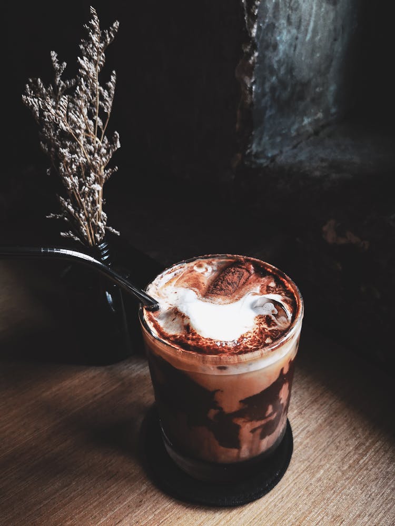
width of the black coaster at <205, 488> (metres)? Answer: Close to 0.079m.
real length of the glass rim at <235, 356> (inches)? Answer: Best guess, 3.2in.
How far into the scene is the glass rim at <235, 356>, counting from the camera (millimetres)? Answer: The glass rim at <235, 356> sits about 323mm away.
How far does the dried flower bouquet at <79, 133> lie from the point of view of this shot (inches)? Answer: 15.2in, roughly.
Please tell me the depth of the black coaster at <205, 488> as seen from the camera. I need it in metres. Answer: It's roughly 0.377m from the lens.
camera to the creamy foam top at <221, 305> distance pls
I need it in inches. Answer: The depth is 14.0in.
